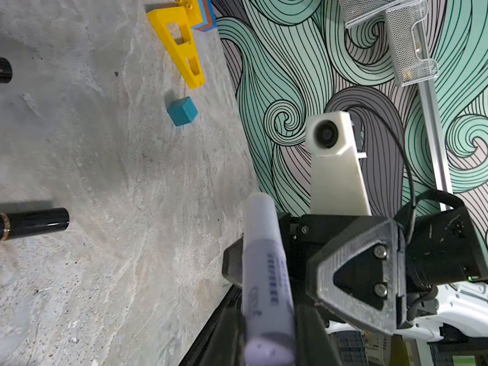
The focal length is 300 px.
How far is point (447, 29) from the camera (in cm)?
59.7
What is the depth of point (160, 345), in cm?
35.4
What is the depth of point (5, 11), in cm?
26.6
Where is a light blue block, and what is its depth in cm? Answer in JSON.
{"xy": [182, 111], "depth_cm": 44.9}
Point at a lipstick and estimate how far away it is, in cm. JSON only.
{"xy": [1, 226], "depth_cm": 21.7}
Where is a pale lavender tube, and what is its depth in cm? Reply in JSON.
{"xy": [267, 296], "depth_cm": 9.6}
